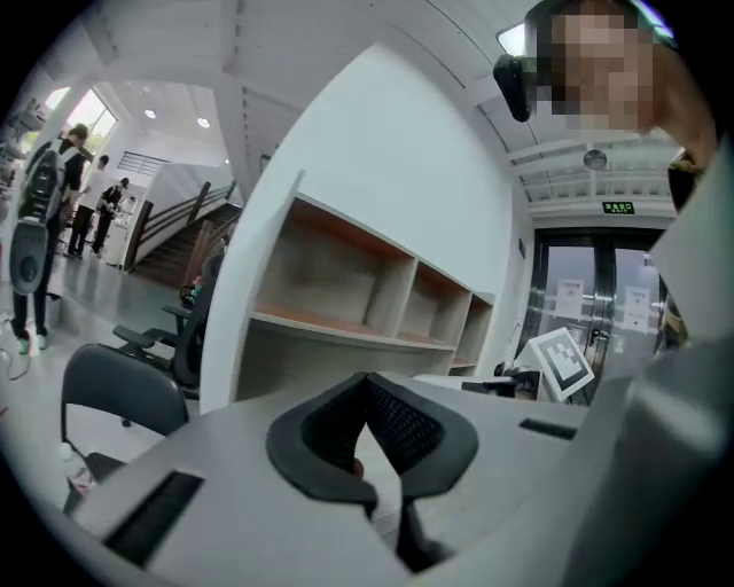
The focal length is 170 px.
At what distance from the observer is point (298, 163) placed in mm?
373

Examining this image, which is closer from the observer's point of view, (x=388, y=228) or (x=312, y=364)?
(x=312, y=364)

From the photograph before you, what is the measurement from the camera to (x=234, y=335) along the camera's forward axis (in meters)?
0.344

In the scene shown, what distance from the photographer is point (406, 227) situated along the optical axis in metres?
0.563

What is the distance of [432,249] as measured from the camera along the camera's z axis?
0.639 meters

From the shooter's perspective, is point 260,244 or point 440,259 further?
point 440,259

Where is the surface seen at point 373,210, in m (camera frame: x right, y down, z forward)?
(0.022, -0.244, 0.494)

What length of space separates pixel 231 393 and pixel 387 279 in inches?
17.84

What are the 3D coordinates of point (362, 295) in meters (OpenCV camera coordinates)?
(-0.009, 0.013, 0.503)

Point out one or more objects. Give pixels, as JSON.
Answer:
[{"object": "chair", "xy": [116, 391]}]

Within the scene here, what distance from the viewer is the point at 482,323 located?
0.729 m

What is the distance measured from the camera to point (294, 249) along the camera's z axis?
39.4 cm

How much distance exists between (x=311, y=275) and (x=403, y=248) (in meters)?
0.237

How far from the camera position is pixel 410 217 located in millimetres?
567

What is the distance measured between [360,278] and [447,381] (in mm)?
380

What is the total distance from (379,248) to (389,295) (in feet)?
0.419

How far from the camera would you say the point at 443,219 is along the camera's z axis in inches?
26.00

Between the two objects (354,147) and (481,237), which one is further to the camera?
(481,237)
